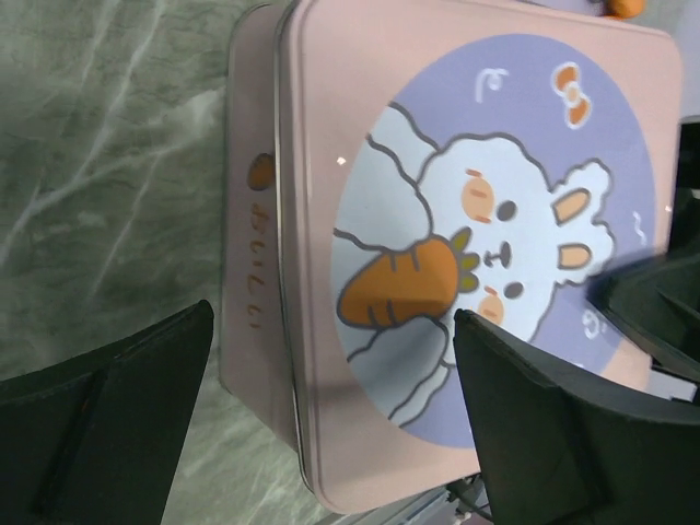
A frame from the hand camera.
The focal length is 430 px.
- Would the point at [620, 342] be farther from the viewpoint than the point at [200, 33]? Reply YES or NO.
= YES
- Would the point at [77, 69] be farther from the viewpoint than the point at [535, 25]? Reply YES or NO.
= NO
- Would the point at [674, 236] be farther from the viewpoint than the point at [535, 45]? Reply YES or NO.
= YES
